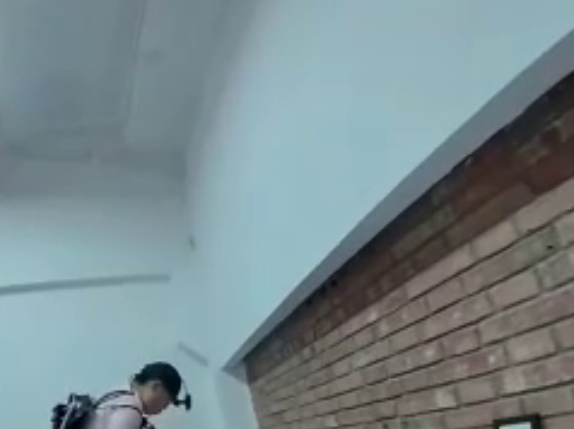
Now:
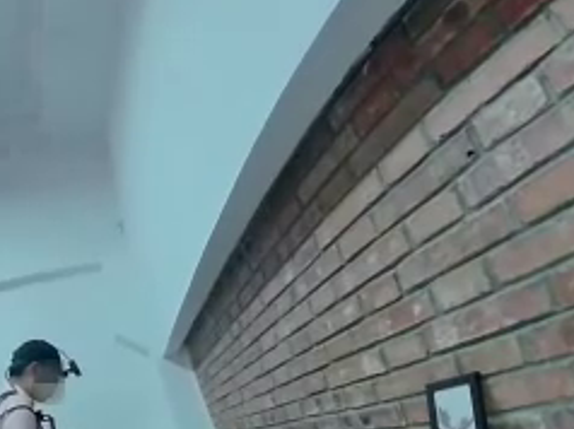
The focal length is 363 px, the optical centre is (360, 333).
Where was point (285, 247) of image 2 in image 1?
[373, 291]
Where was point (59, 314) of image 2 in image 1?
[126, 316]
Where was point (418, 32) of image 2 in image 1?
[518, 142]
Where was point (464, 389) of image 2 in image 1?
[525, 426]
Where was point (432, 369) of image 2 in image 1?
[499, 408]
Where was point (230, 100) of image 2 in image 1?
[348, 167]
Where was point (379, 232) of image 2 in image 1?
[466, 294]
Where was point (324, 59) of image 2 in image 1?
[442, 156]
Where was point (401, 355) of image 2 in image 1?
[473, 394]
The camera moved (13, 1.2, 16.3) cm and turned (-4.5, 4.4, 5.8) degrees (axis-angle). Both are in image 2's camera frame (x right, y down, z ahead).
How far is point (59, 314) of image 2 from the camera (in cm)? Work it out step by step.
In image 1: (126, 316)
Lens distortion: too large to triangulate
Depth by eye ≈ 176.8 cm
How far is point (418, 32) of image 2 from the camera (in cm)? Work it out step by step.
In image 1: (518, 142)
Lens distortion: too large to triangulate
Depth by eye ≈ 46.0 cm
